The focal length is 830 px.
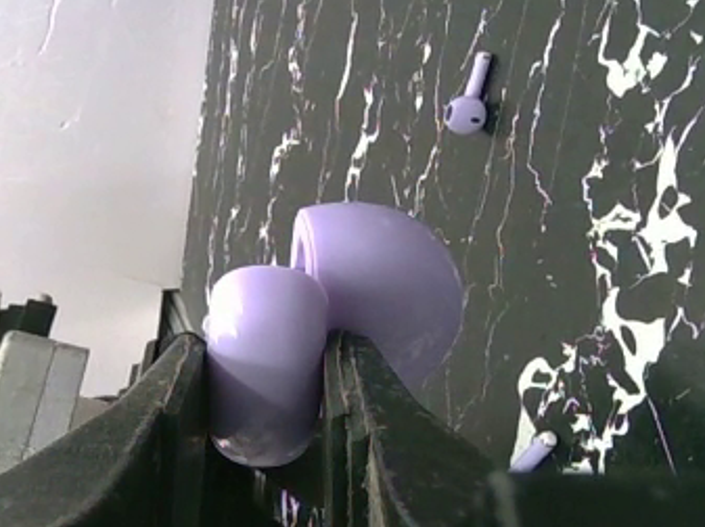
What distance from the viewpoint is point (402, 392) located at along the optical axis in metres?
0.11

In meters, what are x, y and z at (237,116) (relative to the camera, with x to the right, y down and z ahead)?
(-0.095, -0.121, 0.670)

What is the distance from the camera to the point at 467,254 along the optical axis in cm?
33.8

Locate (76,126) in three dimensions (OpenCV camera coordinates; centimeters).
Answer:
(-26.6, -13.2, 77.7)

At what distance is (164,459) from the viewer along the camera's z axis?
0.304 ft

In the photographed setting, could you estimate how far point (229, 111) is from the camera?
0.69m

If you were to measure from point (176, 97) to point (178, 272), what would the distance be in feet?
0.61

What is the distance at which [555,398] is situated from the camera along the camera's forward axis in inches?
11.10

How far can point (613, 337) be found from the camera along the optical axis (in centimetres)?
25.8

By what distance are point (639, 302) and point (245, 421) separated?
155mm

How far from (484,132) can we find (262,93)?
30.8cm

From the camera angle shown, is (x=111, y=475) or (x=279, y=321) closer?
(x=111, y=475)

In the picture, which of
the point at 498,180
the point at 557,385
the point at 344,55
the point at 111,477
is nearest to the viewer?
the point at 111,477

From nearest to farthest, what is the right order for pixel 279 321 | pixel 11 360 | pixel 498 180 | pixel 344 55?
pixel 279 321 → pixel 11 360 → pixel 498 180 → pixel 344 55

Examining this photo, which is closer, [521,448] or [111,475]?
[111,475]

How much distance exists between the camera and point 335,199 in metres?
0.47

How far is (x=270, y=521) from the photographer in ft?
1.01

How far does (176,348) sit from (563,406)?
0.594 ft

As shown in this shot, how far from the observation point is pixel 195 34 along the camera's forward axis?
2.568 feet

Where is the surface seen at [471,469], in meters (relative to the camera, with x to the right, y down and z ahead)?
(0.012, 0.021, 0.085)

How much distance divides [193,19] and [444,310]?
2.258 ft

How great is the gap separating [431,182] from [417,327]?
220 mm

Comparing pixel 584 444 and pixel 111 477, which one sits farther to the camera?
pixel 584 444
